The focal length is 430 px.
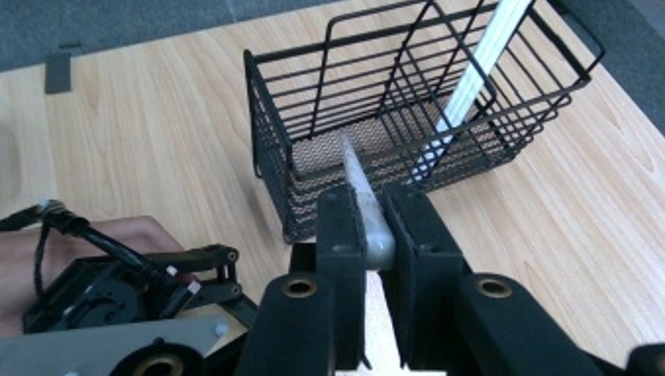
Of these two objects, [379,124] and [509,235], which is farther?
[379,124]

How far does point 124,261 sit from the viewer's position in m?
0.207

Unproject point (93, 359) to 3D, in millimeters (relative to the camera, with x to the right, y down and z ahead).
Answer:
(-93, 67, 163)

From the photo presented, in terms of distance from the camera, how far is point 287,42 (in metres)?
0.427

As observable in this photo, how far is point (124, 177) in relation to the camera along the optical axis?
34.1cm

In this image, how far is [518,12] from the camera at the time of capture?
0.279 meters

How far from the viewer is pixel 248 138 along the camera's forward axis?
370mm

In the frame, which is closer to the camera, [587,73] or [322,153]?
[587,73]

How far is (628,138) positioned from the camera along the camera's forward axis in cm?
41.3

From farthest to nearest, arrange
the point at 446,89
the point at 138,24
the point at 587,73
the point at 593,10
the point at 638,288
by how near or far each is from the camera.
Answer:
the point at 593,10 → the point at 138,24 → the point at 446,89 → the point at 638,288 → the point at 587,73

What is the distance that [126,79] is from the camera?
1.271 ft

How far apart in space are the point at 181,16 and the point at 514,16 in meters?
1.245

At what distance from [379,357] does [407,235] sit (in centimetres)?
24.0

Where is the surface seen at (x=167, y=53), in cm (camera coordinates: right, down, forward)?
(-15.7, -12.8, 40.6)

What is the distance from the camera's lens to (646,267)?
13.76 inches

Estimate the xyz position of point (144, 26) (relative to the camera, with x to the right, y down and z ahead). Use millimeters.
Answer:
(-562, -482, 1271)

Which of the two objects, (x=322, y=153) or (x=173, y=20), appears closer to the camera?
(x=322, y=153)

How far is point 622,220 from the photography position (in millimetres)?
368

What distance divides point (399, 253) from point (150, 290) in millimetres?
174

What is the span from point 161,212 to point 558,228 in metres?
0.325

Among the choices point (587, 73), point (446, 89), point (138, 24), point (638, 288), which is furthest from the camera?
point (138, 24)

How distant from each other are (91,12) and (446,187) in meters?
1.337

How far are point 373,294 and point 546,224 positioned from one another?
163mm
